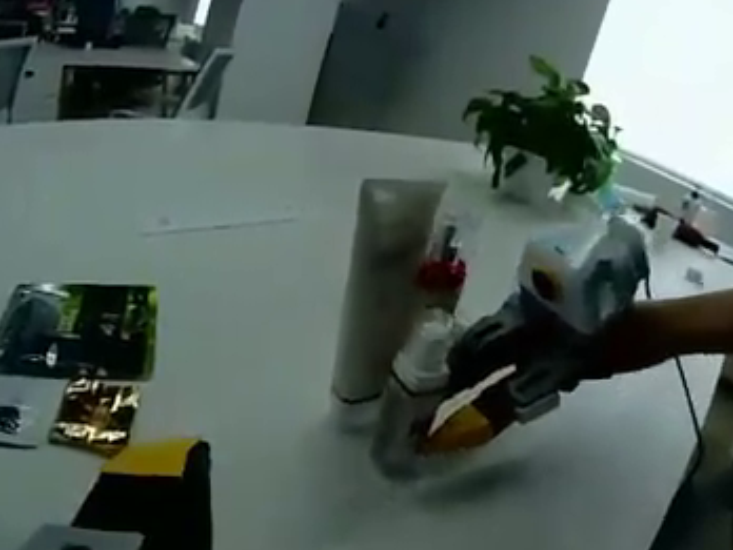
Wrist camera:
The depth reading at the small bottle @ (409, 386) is 253 mm.
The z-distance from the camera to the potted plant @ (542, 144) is 943 mm.
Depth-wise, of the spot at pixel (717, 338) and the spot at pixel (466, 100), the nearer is the spot at pixel (717, 338).
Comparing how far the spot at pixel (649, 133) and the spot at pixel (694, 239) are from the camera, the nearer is the spot at pixel (694, 239).
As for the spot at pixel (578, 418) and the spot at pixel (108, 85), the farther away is the spot at pixel (108, 85).
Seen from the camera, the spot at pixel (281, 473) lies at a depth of 273 mm.
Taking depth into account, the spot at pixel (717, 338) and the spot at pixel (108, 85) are 3880 mm apart.
